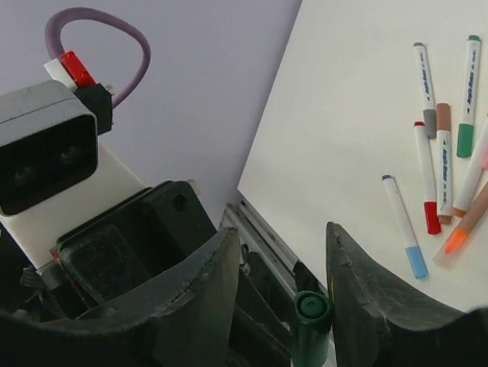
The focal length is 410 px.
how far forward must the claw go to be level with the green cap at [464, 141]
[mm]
Approximately 190 millimetres
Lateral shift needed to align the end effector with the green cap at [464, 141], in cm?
Right: 16.2 centimetres
